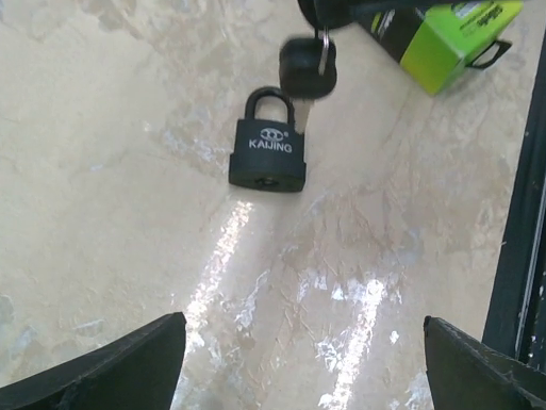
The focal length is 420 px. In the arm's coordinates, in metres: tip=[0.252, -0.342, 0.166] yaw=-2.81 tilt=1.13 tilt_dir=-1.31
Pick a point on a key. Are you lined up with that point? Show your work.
Key: pixel (309, 76)
Where the gripper would land, going straight down: (278, 353)
Error right in the image ≈ 0.003 m
Error up in the image ≈ 0.120 m
Image right, in the arm's axes = (cos(yaw), sin(yaw)) = (cos(-2.81), sin(-2.81)) = (-0.946, -0.326)
Image up, in the arm's axes = (-sin(yaw), cos(yaw)) = (0.326, -0.946)
Move = error right * image right + error up * image up = 0.003 * (-0.946, -0.326) + 0.120 * (0.326, -0.946) = (0.036, -0.114) m
Goal = tip + move = (0.252, -0.342) + (0.036, -0.114) = (0.288, -0.456) m
Distance to move = sqrt(0.036^2 + (-0.114)^2) = 0.120 m
Lined up (within 0.02 m)? 0.120 >= 0.02, so no
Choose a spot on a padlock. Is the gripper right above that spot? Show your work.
Padlock: pixel (268, 156)
Where the gripper would land, going straight down: (278, 353)
Error right in the image ≈ -0.013 m
Error up in the image ≈ 0.140 m
Image right, in the arm's axes = (cos(yaw), sin(yaw)) = (cos(-2.81), sin(-2.81)) = (-0.946, -0.326)
Image up, in the arm's axes = (-sin(yaw), cos(yaw)) = (0.326, -0.946)
Move = error right * image right + error up * image up = -0.013 * (-0.946, -0.326) + 0.140 * (0.326, -0.946) = (0.058, -0.128) m
Goal = tip + move = (0.252, -0.342) + (0.058, -0.128) = (0.310, -0.470) m
Distance to move = sqrt(0.058^2 + (-0.128)^2) = 0.141 m
Lined up (within 0.02 m)? 0.141 >= 0.02, so no
